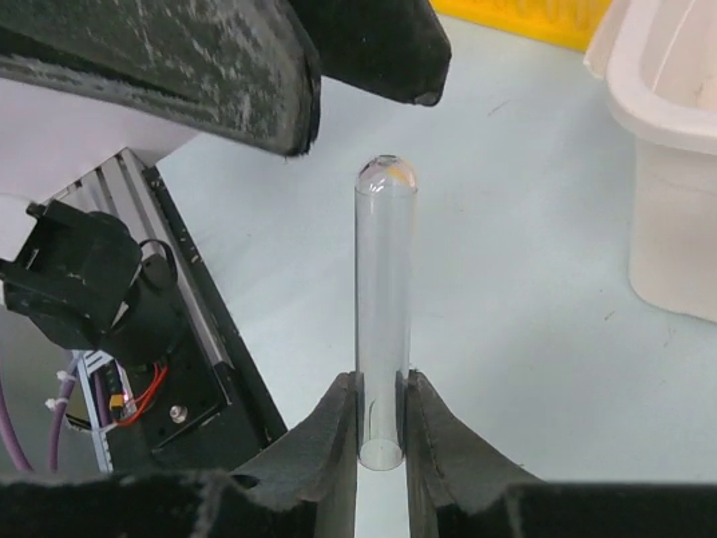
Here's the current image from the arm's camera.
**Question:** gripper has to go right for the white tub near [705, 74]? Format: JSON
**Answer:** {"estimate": true}

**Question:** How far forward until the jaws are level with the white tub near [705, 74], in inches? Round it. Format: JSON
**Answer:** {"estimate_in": 12}

